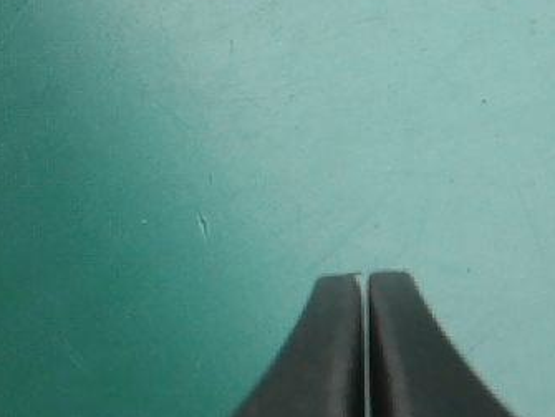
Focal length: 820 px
Question: Guess how far the surface at (504, 124) is from the lens.
(a) 48.6 cm
(b) 26.8 cm
Answer: (b)

Question: Work out how far the surface at (456, 25) is from the camera's viewpoint.
(a) 13.3 cm
(b) 28.6 cm
(c) 132.4 cm
(d) 61.6 cm
Answer: (b)

Question: How far is the surface at (482, 55) from the surface at (521, 369)?
(a) 45.8 cm
(b) 94.2 cm
(c) 22.3 cm
(d) 10.8 cm
Answer: (d)

